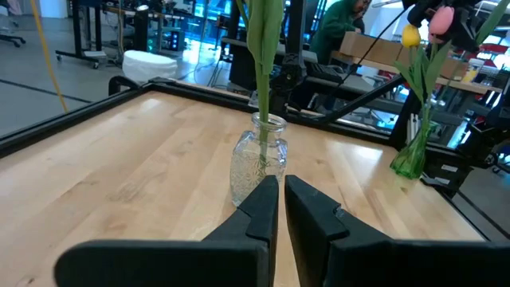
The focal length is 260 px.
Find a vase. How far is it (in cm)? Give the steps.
Pixel: (259, 155)
Edge pixels: (232, 157), (285, 164)
Size in pixels = √((285 − 232)² + (164 − 157)²) = 53 px
Physical size ≈ 6.7 cm
Depth = focal length × physical size / size in pixels = 260 × 6.7 / 53 = 32.9 cm
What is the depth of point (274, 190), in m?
0.088
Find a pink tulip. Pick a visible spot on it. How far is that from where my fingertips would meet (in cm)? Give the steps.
Where the fingertips would meet: pixel (281, 191), depth ≈ 11.0 cm
Pink tulip: pixel (441, 20), depth ≈ 48.4 cm
Forward = object depth − fingertip depth = 48.4 − 11.0 = 37.4 cm
Right of the fingertips ≈ 34.0 cm
Down from the fingertips ≈ -25.7 cm
Total distance = √(forward² + right² + down²) = √(37.4² + 34.0² + (-25.7)²) = 56.7 cm
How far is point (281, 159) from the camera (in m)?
0.321
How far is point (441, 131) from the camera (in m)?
2.639
